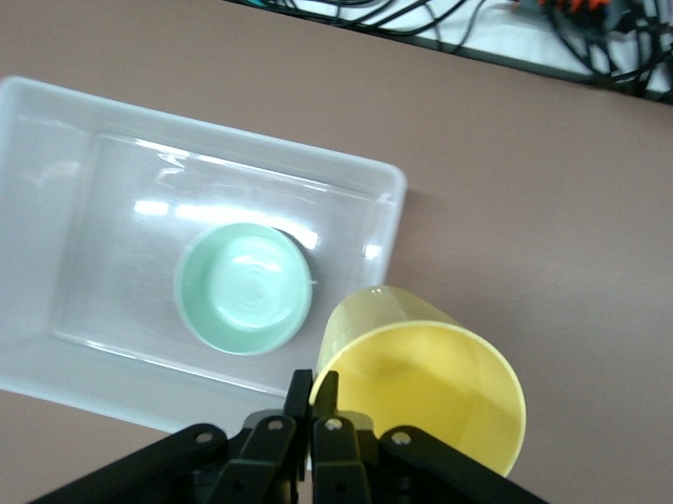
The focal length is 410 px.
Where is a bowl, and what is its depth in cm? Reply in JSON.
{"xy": [245, 289], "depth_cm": 41.0}
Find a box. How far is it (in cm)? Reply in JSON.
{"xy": [63, 138], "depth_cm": 37.9}
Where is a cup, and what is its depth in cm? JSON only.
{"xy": [421, 391], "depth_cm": 20.3}
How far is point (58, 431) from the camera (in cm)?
41.8
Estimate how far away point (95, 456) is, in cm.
41.8
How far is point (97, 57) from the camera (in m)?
0.411
